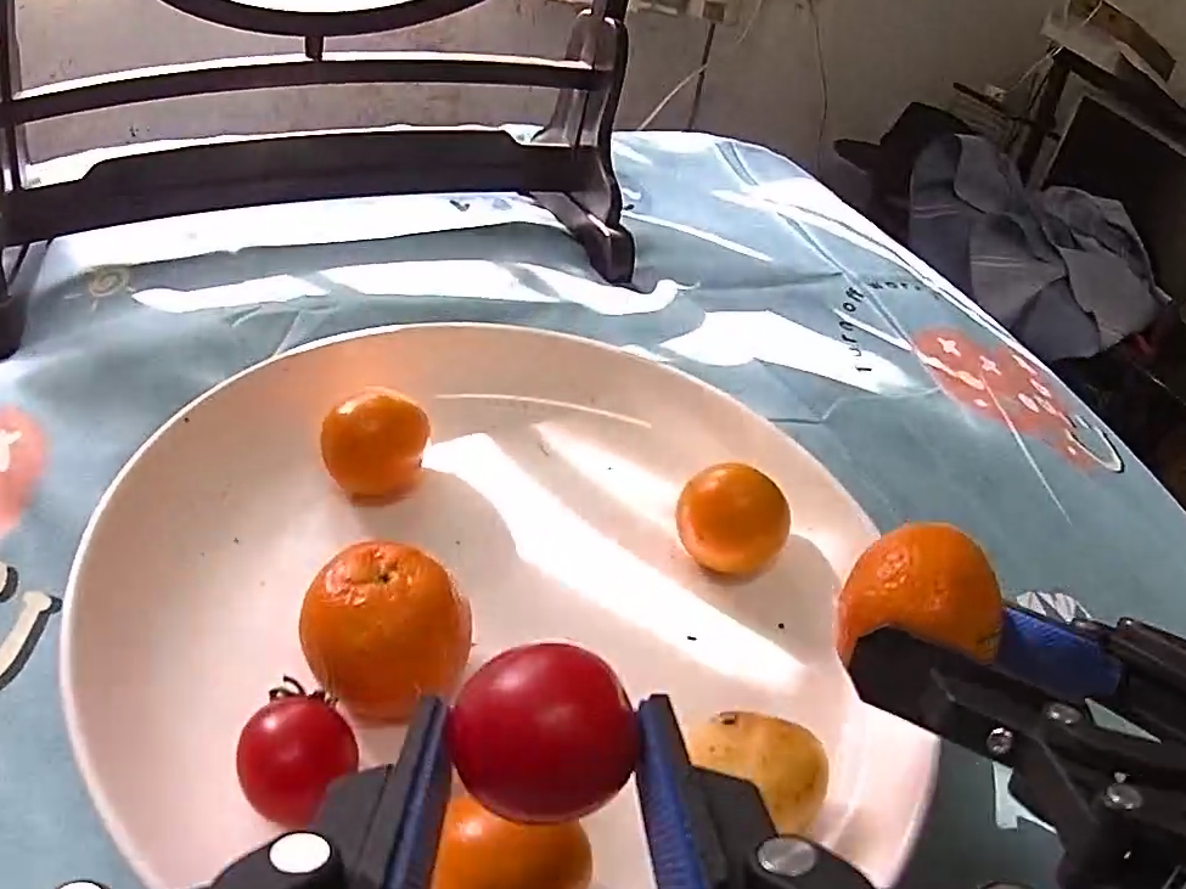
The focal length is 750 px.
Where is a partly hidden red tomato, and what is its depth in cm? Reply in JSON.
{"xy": [543, 737], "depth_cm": 10.7}
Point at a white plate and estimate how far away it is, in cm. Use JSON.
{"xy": [563, 451], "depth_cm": 28.9}
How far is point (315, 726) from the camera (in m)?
0.16
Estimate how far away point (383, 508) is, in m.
0.25
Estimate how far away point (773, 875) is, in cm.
7.5
